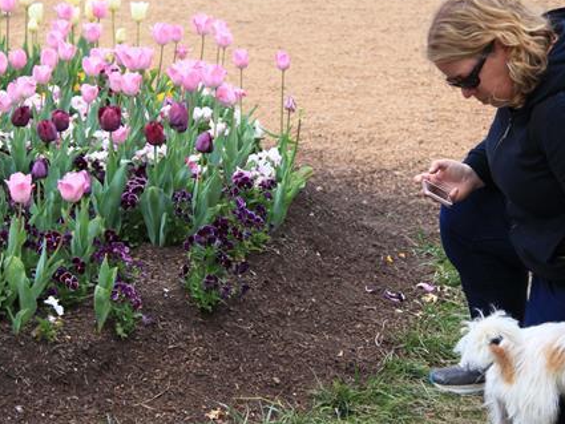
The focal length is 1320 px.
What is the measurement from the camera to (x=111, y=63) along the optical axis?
539 cm

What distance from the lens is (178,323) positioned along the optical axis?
418 centimetres

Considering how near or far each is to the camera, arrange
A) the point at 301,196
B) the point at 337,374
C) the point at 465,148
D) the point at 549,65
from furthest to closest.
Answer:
1. the point at 465,148
2. the point at 301,196
3. the point at 337,374
4. the point at 549,65

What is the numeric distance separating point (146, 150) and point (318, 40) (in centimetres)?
452

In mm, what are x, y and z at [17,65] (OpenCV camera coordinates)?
(-979, -541, 4840)

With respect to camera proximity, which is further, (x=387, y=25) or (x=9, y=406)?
(x=387, y=25)

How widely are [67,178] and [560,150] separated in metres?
1.42

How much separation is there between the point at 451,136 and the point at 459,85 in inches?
134

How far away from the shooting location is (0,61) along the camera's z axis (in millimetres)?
4554

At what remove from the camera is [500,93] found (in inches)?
136

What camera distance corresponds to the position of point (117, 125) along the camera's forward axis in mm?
4229

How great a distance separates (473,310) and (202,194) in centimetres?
99

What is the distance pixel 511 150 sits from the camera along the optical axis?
3.57 m

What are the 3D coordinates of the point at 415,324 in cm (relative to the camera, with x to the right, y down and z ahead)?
(47, 40, 463)

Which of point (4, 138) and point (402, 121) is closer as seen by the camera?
point (4, 138)

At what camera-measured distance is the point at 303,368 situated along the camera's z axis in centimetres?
423

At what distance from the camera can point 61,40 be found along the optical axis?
5128 mm

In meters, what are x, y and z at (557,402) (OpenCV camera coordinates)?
(0.73, 0.51, 3.54)

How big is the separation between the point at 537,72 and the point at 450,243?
0.94 metres

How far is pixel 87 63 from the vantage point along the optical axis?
4.84m

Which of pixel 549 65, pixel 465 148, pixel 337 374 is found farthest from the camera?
pixel 465 148

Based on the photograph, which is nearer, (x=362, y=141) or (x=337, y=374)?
(x=337, y=374)

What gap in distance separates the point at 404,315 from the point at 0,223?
4.91ft
